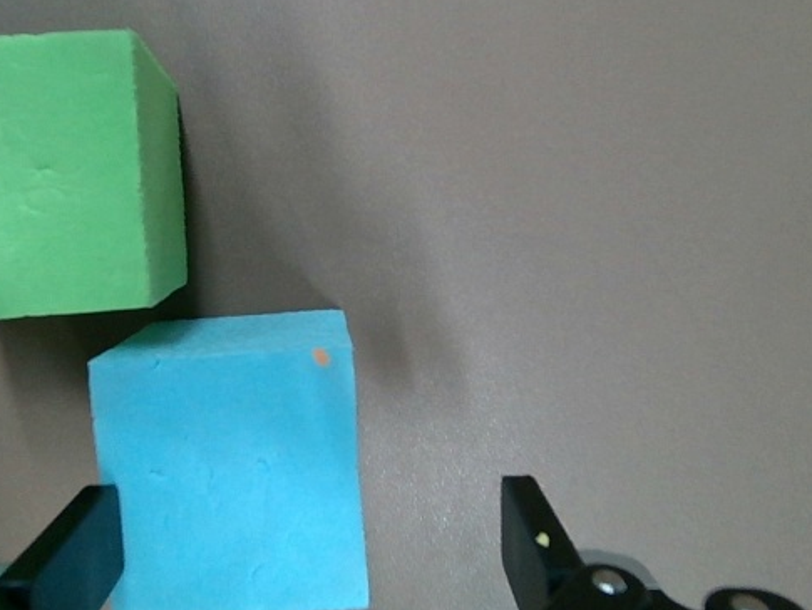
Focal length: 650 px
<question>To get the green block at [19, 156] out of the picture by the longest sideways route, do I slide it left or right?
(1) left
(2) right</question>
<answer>(2)</answer>
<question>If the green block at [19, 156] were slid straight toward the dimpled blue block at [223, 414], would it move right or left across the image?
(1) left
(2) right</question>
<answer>(2)</answer>
